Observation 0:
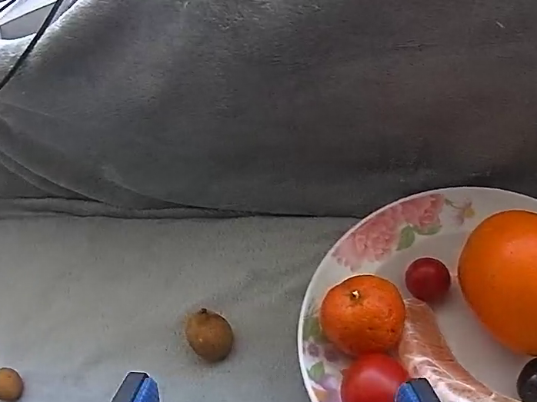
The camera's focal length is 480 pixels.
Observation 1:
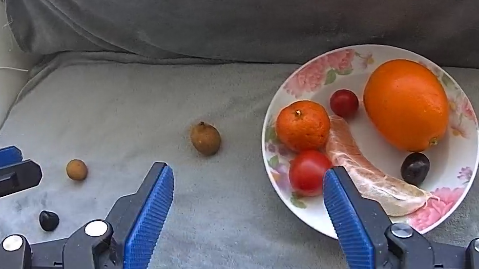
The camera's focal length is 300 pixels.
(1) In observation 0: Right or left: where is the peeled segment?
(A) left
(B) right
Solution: (B) right
